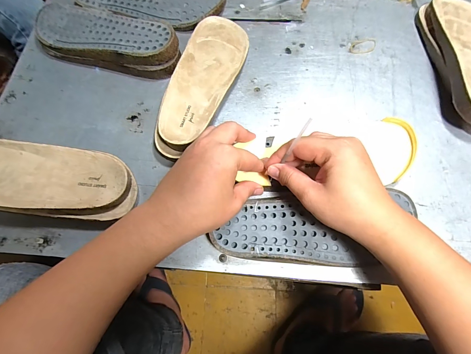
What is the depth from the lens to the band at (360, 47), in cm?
45.6
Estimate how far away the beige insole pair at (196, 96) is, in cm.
41.6
